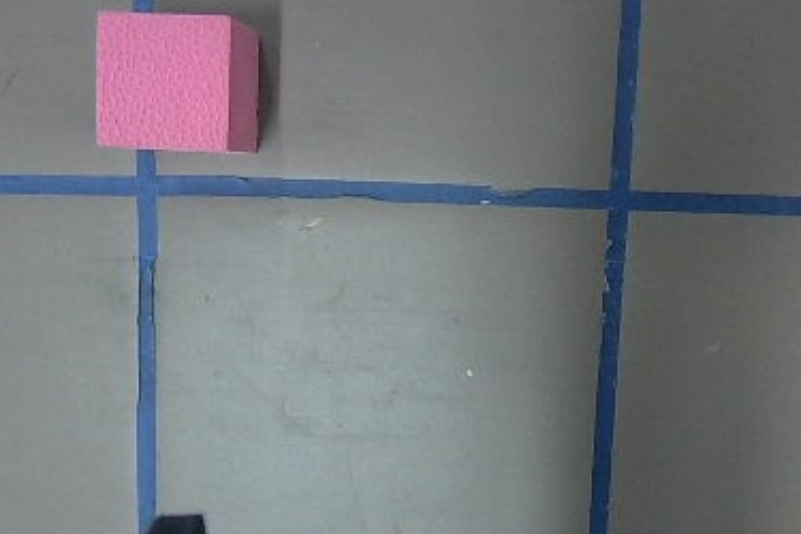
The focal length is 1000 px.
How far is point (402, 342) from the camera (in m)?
0.515
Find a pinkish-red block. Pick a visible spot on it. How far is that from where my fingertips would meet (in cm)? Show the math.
Where the fingertips would meet: pixel (508, 529), depth ≈ 15.9 cm
Pinkish-red block: pixel (174, 75), depth ≈ 44.3 cm
Forward = object depth − fingertip depth = 44.3 − 15.9 = 28.4 cm
Right of the fingertips ≈ -12.8 cm
Down from the fingertips ≈ -13.2 cm
Total distance = √(forward² + right² + down²) = √(28.4² + (-12.8)² + (-13.2)²) = 33.8 cm
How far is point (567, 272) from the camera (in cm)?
50.5
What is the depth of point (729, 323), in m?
0.505
